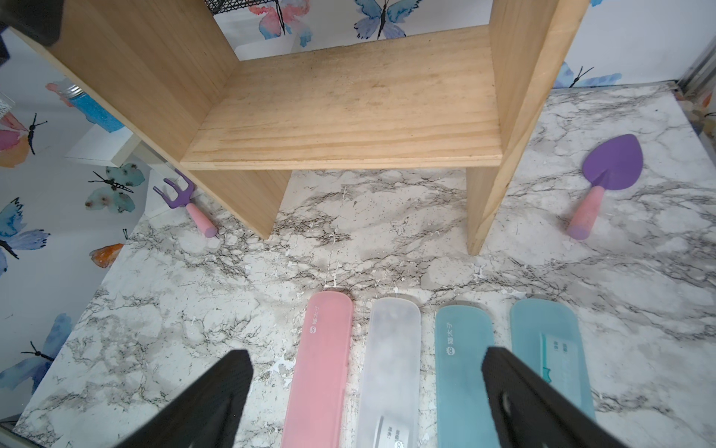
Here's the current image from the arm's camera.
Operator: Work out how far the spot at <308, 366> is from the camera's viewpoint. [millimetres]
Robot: 362 millimetres
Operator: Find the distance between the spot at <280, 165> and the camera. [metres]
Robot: 0.283 metres
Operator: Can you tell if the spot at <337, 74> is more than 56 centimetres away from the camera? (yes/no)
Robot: no
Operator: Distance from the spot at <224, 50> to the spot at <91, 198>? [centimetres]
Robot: 51.1 centimetres
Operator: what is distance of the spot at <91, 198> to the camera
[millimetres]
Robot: 587 millimetres
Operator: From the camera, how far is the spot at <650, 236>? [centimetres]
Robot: 35.6 centimetres
